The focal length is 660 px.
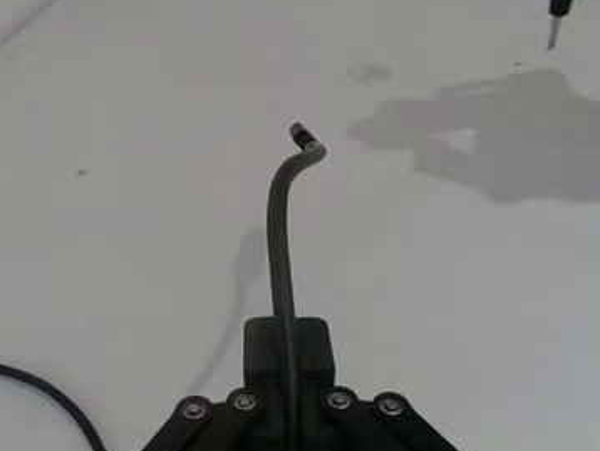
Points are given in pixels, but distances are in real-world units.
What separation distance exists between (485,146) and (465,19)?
13.3 cm

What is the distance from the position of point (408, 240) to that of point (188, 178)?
0.137 meters

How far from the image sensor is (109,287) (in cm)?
33.9

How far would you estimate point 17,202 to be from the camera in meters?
0.395

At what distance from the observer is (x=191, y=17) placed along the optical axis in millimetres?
516

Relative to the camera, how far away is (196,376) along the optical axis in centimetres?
29.6

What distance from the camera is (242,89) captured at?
44.4 centimetres

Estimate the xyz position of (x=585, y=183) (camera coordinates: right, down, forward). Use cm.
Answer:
(14.7, -2.1, 35.0)

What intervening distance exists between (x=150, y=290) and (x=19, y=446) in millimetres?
98

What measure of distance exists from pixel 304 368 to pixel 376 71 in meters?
0.318

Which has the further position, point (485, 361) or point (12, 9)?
point (12, 9)

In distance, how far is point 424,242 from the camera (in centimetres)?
33.4

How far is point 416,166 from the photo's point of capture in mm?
372

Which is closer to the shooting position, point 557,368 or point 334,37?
point 557,368

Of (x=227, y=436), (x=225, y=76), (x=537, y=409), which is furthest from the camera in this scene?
(x=225, y=76)

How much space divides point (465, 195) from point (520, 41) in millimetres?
146

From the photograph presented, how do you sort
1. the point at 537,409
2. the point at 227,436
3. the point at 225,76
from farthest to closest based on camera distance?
the point at 225,76
the point at 537,409
the point at 227,436

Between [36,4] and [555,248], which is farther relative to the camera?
[36,4]

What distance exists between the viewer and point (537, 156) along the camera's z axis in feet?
1.204

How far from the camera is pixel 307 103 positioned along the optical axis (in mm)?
425

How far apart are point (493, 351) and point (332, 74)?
0.225 metres

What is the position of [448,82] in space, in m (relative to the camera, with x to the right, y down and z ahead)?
(0.091, -0.086, 0.420)

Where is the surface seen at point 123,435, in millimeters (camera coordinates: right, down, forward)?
(-78, 92, 279)
